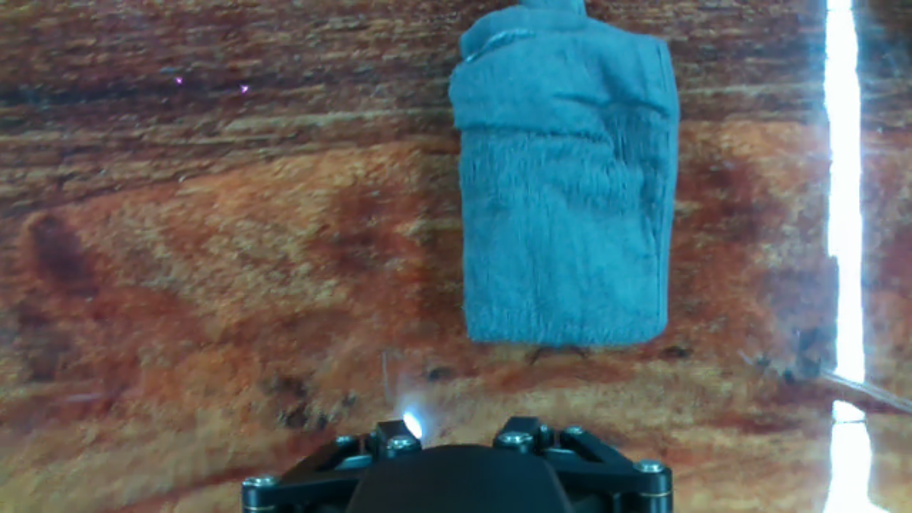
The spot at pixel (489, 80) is 5.1cm above the table.
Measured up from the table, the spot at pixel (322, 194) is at 0.0cm.
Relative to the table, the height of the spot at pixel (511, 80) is 5.4cm.
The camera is 38.1cm above the table.
